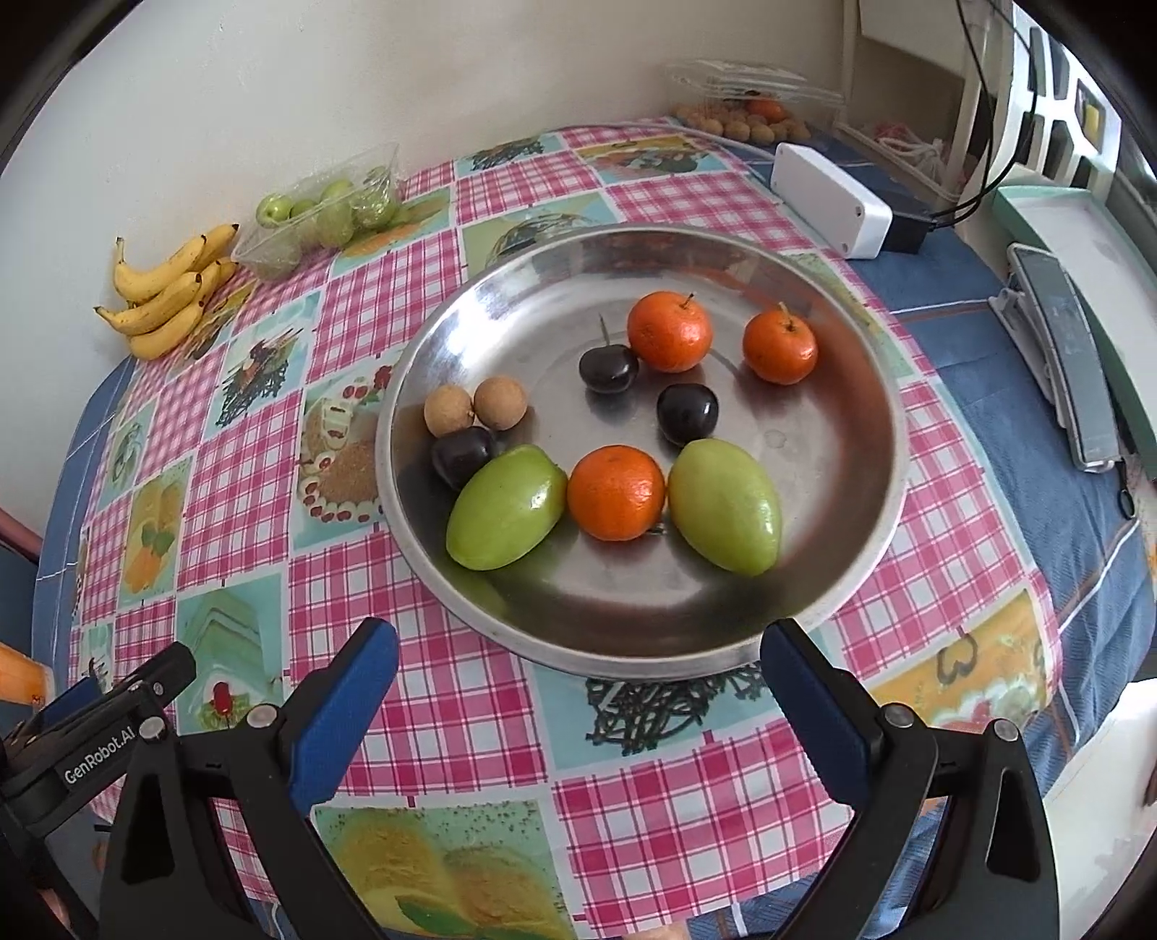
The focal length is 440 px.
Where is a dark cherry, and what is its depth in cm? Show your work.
Position in the image: (688, 409)
Endpoints: (656, 415), (718, 415)
Size in pixels = 718 - 656 = 62 px
Real size ≈ 2.7 cm
Depth = focal length · real size / size in pixels = 440 · 2.7 / 62 = 19.2 cm
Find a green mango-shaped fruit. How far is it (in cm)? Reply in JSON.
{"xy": [724, 500], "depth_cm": 14.9}
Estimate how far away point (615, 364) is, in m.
0.197
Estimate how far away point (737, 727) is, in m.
0.143
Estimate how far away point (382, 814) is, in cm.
14.3
